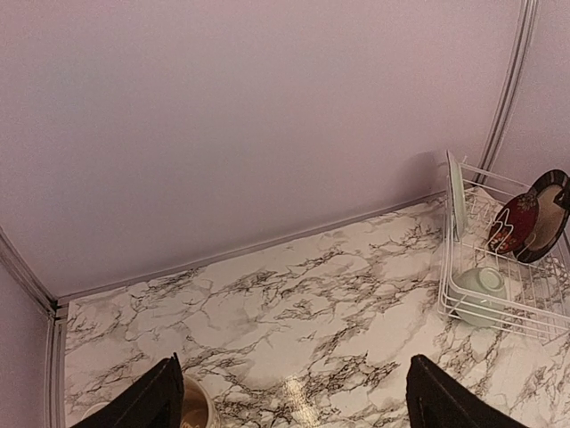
> Compute the depth of the point at column 67, row 229 in camera coordinates. In millimeters, please.
433 millimetres.
> Compute the depth of the point at column 310, row 80 in camera coordinates. In millimeters, please.
449 millimetres.
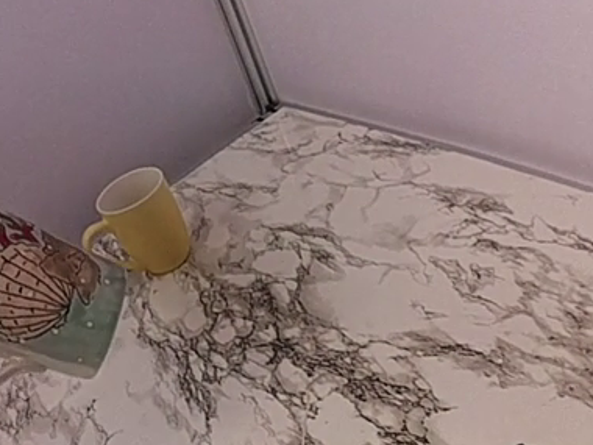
> Compute the depth of the point at column 394, row 199 in camera coordinates. In millimeters, please.
584 millimetres.
> Compute the depth of the point at column 515, row 181 in camera coordinates. In millimeters, please.
542 millimetres.
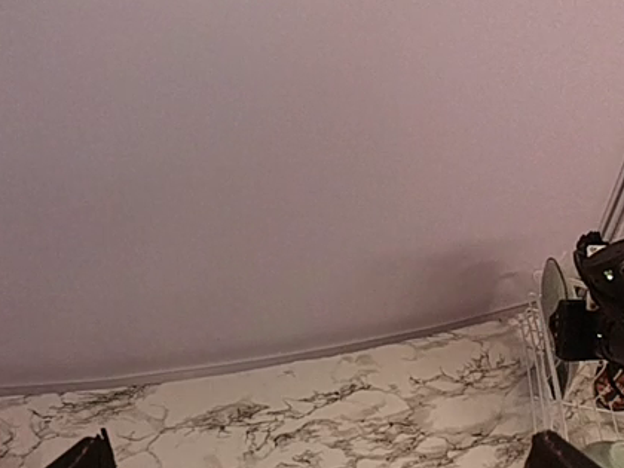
> Compute the depth of the point at column 608, row 149 in camera coordinates. In millimeters, please.
755 millimetres.
> Compute the depth of the point at column 349, row 314 in camera coordinates. In millimeters, please.
696 millimetres.
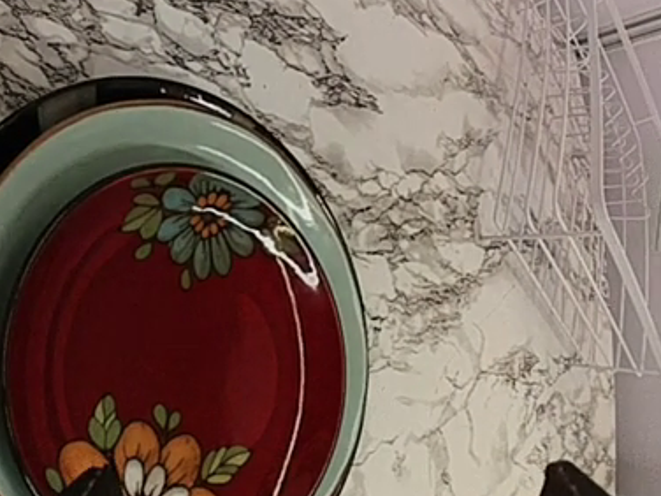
> Compute the depth of the point at column 74, row 164 in camera coordinates. In millimeters, please.
192 millimetres.
> Compute the depth of the point at column 373, row 301 in camera coordinates. In millimeters, please.
364 millimetres.
